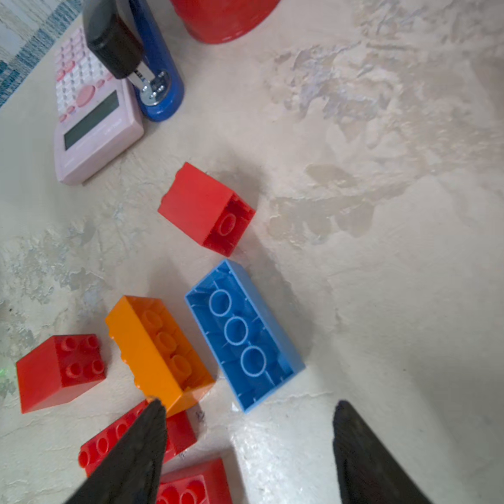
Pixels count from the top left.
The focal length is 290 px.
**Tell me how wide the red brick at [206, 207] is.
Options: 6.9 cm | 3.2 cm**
3.2 cm

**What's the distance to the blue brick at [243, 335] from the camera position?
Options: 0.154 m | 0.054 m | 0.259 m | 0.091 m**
0.154 m

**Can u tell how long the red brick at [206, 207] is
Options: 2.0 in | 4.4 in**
2.0 in

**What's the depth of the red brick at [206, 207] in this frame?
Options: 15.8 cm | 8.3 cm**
15.8 cm

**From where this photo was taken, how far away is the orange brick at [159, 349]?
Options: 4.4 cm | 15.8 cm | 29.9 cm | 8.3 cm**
15.8 cm

